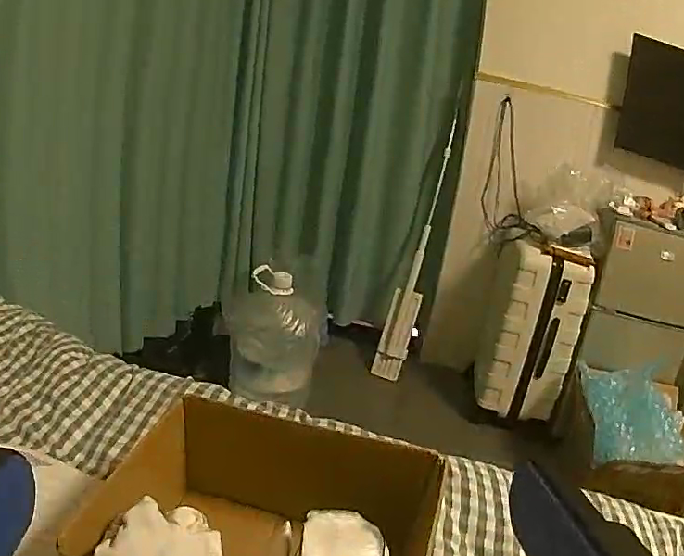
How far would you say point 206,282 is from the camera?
2329mm

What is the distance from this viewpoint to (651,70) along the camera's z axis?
176.8 centimetres

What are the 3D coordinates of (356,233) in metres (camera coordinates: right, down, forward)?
(0.059, -0.181, 2.311)

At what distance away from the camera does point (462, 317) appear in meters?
2.256

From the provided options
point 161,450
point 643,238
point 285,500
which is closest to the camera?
point 161,450

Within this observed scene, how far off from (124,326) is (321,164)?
1.026 meters

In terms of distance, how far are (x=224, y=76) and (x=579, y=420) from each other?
172.9 cm

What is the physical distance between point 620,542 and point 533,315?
69.87 inches

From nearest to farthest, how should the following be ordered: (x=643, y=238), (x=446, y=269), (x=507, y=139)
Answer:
(x=643, y=238)
(x=507, y=139)
(x=446, y=269)

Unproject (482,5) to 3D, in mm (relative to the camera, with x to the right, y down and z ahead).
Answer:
(553, -1023, 1949)

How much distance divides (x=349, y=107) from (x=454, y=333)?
0.990 meters

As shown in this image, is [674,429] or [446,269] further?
[446,269]

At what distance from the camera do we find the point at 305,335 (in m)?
1.773

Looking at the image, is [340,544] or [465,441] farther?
[465,441]

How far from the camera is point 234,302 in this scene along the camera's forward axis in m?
1.775

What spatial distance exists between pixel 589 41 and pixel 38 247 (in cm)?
196.3

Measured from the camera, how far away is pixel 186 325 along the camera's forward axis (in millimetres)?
2149

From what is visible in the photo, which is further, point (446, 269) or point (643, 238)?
point (446, 269)

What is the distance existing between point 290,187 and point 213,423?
1956 mm

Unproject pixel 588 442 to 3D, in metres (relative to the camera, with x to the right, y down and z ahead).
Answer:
(0.696, 0.448, 1.449)

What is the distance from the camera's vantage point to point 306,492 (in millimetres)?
458

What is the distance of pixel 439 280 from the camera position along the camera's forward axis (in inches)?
88.69

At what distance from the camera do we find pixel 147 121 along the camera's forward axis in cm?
167.2
